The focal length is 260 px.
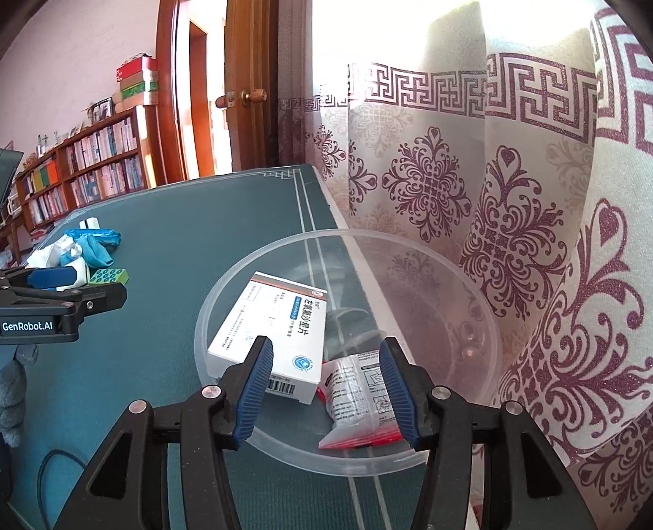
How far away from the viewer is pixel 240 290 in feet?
0.71

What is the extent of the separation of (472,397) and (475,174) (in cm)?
19.6

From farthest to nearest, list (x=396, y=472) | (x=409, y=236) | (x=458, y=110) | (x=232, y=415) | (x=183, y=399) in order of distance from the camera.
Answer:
(x=409, y=236) → (x=458, y=110) → (x=183, y=399) → (x=396, y=472) → (x=232, y=415)

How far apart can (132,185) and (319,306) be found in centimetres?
169.2

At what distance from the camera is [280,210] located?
398 mm

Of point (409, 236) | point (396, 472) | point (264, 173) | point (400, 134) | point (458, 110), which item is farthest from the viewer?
point (264, 173)

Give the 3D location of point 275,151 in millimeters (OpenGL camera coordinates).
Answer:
(-230, 517, -1092)

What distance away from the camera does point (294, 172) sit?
56.7cm

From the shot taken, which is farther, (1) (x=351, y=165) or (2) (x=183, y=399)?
(1) (x=351, y=165)

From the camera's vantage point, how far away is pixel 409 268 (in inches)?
9.86

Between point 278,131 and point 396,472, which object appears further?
point 278,131

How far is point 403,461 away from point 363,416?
1.36 inches

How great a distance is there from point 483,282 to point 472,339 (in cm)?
4.9

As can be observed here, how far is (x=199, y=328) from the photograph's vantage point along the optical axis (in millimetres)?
163

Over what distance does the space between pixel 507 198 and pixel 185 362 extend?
0.27 meters

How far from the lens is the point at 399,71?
0.23m

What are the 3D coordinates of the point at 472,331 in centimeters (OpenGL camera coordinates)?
(12.0, -5.3, -18.4)

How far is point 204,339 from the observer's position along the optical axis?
0.15 meters

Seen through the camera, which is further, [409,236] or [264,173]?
[264,173]

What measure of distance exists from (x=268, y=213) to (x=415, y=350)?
29.6cm

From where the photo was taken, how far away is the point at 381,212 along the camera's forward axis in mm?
317

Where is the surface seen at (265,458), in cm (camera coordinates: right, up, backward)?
(-3.7, -11.6, -12.2)

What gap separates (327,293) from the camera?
243 millimetres
